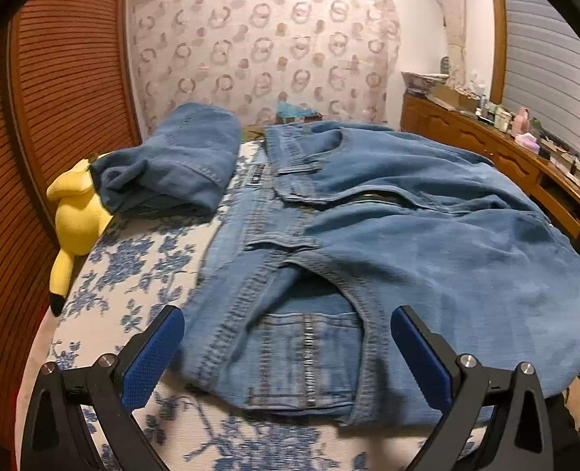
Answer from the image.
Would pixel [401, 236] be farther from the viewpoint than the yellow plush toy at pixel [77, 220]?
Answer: No.
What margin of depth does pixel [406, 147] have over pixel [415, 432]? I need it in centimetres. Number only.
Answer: 24.5
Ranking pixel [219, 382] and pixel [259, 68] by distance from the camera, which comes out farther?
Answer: pixel [259, 68]
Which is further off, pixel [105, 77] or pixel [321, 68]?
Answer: pixel [321, 68]
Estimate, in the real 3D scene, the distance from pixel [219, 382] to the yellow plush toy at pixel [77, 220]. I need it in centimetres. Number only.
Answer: 55.6
